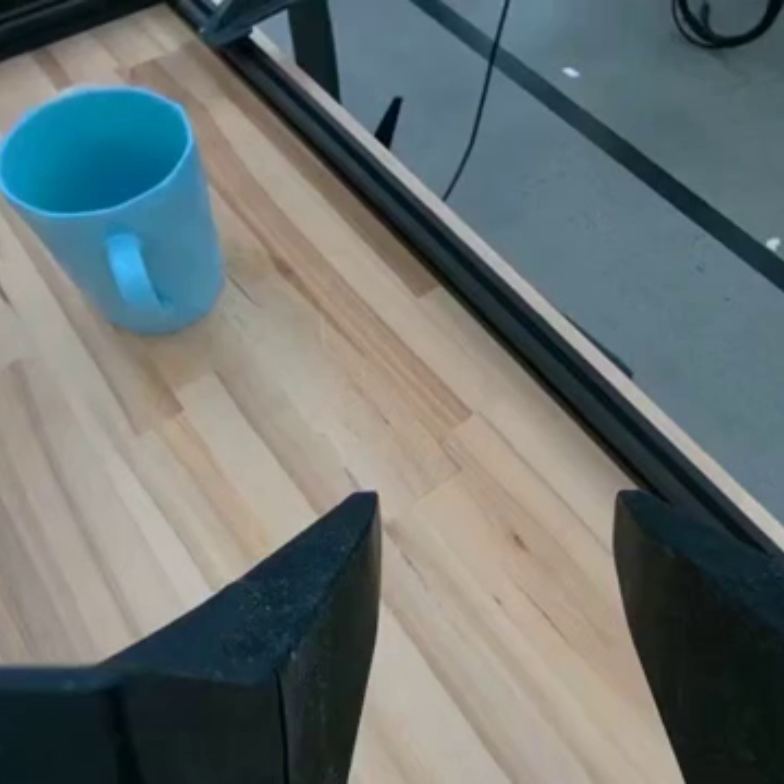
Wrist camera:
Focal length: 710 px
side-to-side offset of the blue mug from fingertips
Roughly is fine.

Approximately 19 centimetres left.

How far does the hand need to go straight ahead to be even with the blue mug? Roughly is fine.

The blue mug is 29 centimetres ahead.

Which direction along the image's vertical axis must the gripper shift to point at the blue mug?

That's a move up.

